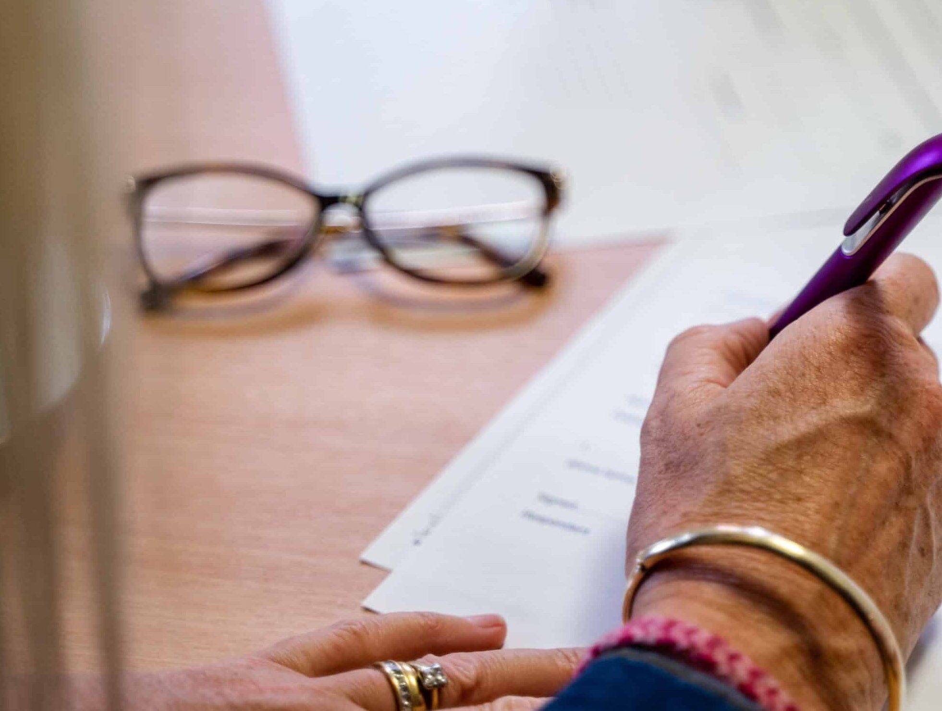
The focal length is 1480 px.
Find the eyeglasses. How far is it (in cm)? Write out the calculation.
Location: (375, 218)
Endpoints: (138, 233), (556, 206)
Size in pixels = sqrt((556 - 138)^2 + (233 - 206)^2) = 419 px
Physical size ≈ 13.4 cm
Depth = focal length * physical size / size in pixels = 1480 * 13.4 / 419 = 47.3 cm
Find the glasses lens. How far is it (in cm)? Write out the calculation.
Location: (461, 221)
Endpoints: (367, 220), (546, 225)
Size in pixels = sqrt((546 - 367)^2 + (225 - 220)^2) = 179 px
Physical size ≈ 5.7 cm
Depth = focal length * physical size / size in pixels = 1480 * 5.7 / 179 = 47.1 cm
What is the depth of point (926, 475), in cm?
31.9
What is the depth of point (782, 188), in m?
0.479
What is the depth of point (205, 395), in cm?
41.0
